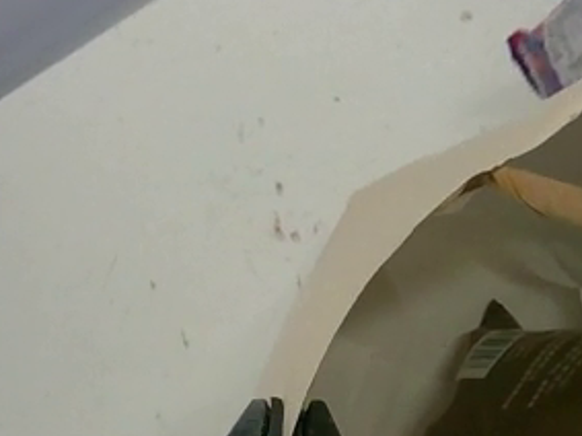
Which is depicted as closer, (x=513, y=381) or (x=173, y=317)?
(x=513, y=381)

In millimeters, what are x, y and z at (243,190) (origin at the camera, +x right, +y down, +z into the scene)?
(-31, -17, 548)

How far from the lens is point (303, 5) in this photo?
0.591 m

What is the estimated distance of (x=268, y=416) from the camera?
0.136m

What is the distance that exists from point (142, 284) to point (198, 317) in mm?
52

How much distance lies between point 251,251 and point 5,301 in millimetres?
198

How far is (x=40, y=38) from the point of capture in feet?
2.231

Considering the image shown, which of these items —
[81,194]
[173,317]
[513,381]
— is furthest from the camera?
[81,194]

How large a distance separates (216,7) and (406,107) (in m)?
0.181

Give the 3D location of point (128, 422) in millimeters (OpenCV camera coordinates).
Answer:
(-106, 133, 513)

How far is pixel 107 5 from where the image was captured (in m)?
0.668

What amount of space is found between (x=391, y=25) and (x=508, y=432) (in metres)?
0.345

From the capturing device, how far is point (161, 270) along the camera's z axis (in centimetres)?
54.8

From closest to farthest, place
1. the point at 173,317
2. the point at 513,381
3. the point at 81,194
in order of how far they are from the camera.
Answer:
the point at 513,381 < the point at 173,317 < the point at 81,194

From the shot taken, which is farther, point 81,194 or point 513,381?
point 81,194

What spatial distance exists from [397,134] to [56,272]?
0.858 feet

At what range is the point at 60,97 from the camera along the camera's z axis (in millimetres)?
647

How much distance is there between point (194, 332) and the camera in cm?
52.0

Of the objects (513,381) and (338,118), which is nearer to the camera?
(513,381)

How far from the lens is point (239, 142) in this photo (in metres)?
0.565

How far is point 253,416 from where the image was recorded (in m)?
0.136

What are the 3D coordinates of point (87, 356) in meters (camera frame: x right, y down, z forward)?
(-0.138, 0.095, 0.544)

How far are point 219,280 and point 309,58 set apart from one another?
0.167m
